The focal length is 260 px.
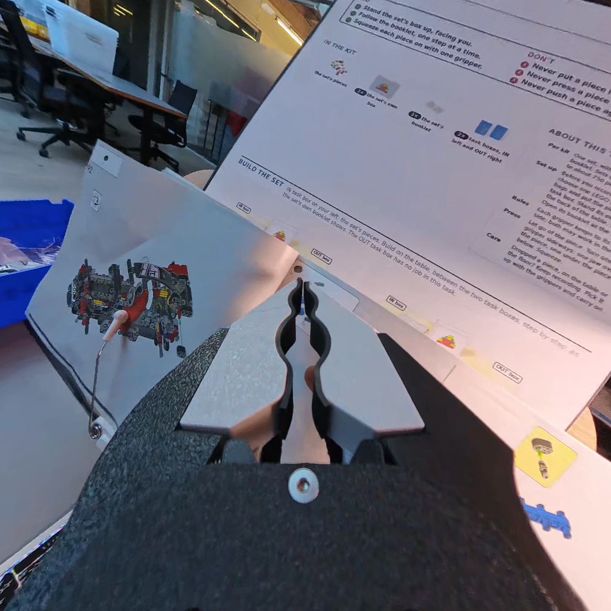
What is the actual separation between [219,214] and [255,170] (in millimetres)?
52

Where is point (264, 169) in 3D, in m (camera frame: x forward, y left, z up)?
(0.196, 0.032, 0.104)

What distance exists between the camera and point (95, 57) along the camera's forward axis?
9.577 ft

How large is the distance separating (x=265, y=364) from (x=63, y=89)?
150.90 inches

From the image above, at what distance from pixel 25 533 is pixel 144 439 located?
0.360 meters

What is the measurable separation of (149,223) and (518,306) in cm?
26.7

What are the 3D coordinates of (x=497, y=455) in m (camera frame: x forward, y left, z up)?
(0.058, -0.044, -0.034)

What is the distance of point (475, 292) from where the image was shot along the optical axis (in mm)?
156

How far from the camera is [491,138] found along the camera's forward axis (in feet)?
0.551

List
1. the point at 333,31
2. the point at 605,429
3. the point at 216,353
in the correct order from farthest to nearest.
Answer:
the point at 605,429, the point at 333,31, the point at 216,353

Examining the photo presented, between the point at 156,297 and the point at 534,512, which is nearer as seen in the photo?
the point at 534,512

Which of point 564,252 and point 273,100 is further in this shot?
point 273,100

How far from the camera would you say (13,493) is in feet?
0.882

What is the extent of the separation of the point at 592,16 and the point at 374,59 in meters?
0.138

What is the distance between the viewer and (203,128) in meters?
4.868

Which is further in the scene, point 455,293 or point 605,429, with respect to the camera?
point 605,429

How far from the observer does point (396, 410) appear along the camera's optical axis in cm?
6.8

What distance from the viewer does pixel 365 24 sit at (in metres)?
0.196

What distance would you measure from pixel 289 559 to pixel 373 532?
1.5cm

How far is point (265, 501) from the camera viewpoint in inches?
1.86

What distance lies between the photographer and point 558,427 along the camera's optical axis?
0.459ft

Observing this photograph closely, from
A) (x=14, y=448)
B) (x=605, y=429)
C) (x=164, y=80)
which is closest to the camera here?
(x=14, y=448)

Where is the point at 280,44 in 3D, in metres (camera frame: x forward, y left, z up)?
(4.109, 0.399, 4.158)
